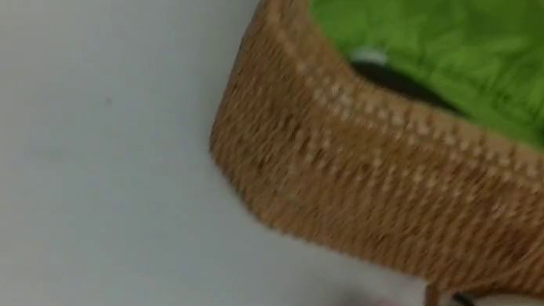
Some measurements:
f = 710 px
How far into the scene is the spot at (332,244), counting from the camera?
I'd say 40.1 centimetres.
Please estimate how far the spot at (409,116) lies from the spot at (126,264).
Looks like 16.2 centimetres.
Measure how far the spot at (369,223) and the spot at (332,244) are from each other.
Close to 3.4 centimetres.
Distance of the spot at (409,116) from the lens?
Somewhere near 31.5 centimetres.
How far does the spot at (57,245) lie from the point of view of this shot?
Approximately 35.9 centimetres.
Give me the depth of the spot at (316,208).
Roughly 37.4 centimetres.
